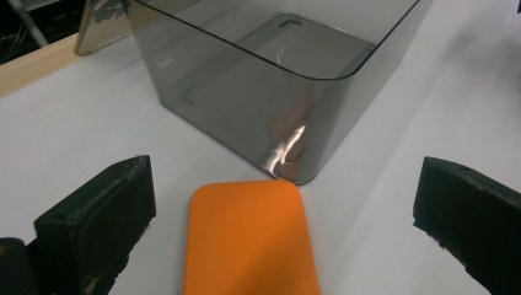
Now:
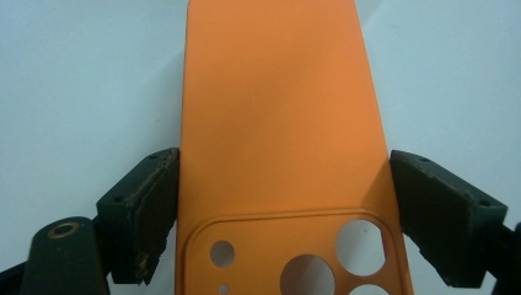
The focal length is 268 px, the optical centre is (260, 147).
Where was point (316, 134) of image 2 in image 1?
out of view
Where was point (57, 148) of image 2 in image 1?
out of view
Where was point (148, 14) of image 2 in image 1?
[174, 174]
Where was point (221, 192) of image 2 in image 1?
out of view
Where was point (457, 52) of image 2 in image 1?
hidden
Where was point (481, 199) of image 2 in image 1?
on the gripper
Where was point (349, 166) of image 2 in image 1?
out of view
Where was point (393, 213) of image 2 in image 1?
out of view
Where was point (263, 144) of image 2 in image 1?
out of view
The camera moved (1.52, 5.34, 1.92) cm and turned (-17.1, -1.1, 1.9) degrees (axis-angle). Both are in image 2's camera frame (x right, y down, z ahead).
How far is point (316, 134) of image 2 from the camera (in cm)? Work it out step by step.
Same point in image 1: out of view, so can't triangulate
Depth ≈ 8.7 cm
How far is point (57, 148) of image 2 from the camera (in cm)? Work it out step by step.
Same point in image 1: out of view, so can't triangulate
Depth ≈ 15.1 cm
